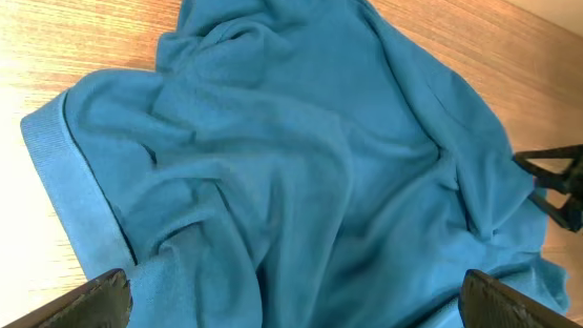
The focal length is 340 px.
Q1. Identify the one closer to the camera: pixel (173, 211) or pixel (132, 283). Reply in plain English.
A1. Pixel (132, 283) is in front.

Q2. From the camera's point of view, is pixel (182, 254) or pixel (526, 257) farther away? Reply in plain English.
A2. I'd go with pixel (526, 257).

Q3. What's the range from the camera to pixel (524, 43) in cm? Reply in plain English.
A3. Roughly 54.1cm.

Q4. Give the depth of pixel (401, 321) relative to the camera. (Unit: cm) Reply in plain English.
A4. 38.7cm or so.

Q5. Please tell me the depth of pixel (425, 271) as seen from the camera. (Unit: cm) Reply in plain English.
A5. Somewhere near 40.9cm.

